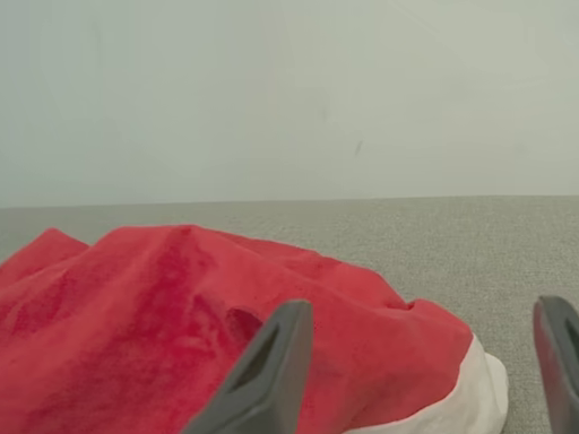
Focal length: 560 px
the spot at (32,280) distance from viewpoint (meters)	0.20
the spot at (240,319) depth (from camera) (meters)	0.18
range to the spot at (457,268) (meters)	0.34
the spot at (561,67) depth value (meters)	0.56
